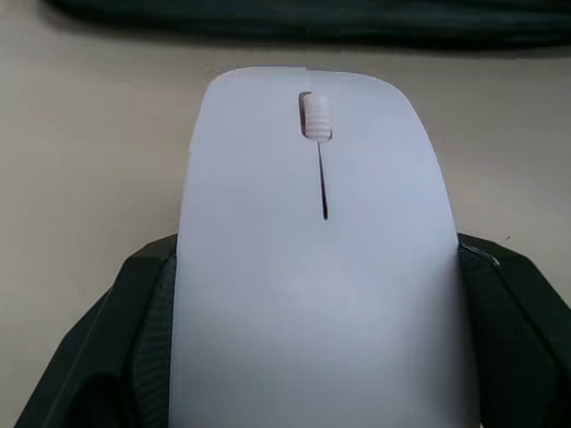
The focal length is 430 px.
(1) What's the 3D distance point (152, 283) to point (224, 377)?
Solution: 1.8 centimeters
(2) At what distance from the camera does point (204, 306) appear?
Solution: 7.1 centimeters
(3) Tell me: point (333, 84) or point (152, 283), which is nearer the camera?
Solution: point (152, 283)
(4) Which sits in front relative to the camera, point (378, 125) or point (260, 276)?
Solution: point (260, 276)
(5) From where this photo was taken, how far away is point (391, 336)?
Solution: 7.1 centimeters
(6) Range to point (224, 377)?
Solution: 6.7 centimeters
